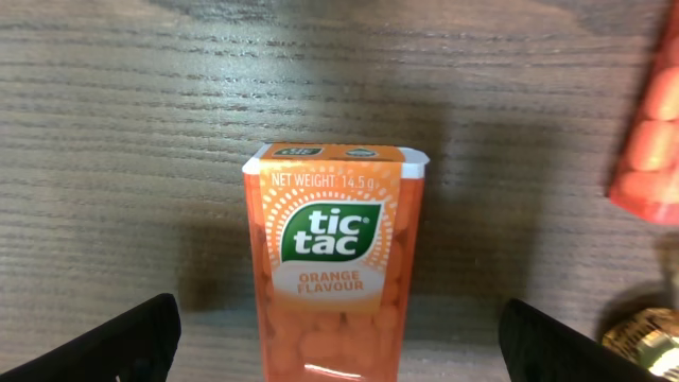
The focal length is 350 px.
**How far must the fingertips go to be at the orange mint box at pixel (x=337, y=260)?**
It measures 2.8 cm.

